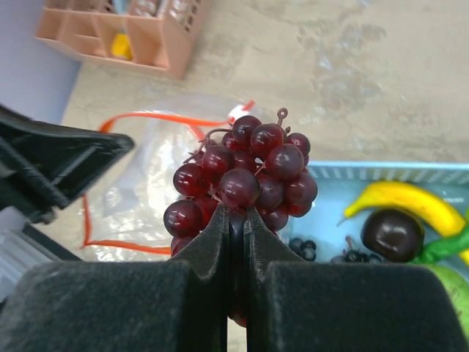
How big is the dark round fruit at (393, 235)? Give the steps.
Actual size ≈ 5.4 cm
Opposite edges: (383, 256), (405, 212)
Size in the image = √((405 - 383)² + (256 - 212)²) = 49 px
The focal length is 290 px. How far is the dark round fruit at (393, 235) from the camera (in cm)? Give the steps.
Depth = focal length · actual size / size in the image = 290 · 5.4 / 49 = 32.0 cm
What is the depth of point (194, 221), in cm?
13.3
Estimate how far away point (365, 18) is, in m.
0.412
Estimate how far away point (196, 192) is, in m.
0.150
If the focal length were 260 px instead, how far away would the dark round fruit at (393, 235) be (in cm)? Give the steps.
Depth = focal length · actual size / size in the image = 260 · 5.4 / 49 = 28.7 cm
